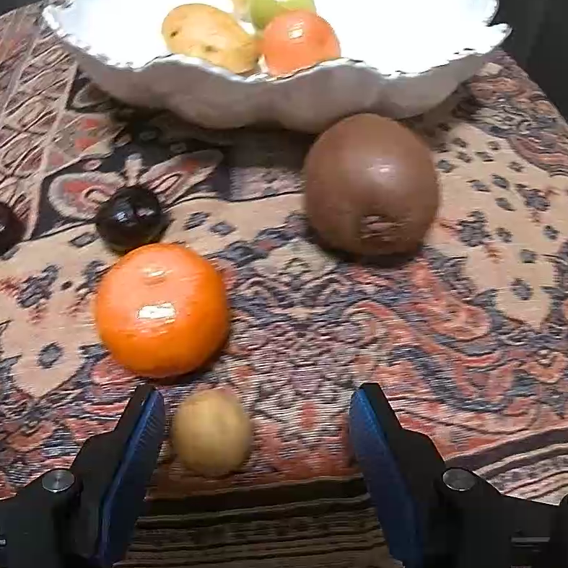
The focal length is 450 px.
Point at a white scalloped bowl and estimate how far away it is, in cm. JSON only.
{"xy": [408, 29], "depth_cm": 27.5}
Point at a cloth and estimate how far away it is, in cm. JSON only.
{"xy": [536, 338], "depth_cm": 15.7}
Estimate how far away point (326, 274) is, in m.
0.18
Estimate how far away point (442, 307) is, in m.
0.17
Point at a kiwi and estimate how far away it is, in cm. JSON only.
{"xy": [372, 182], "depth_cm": 15.2}
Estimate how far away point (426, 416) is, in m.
0.14
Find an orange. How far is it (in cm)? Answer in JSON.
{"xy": [159, 309], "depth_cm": 13.3}
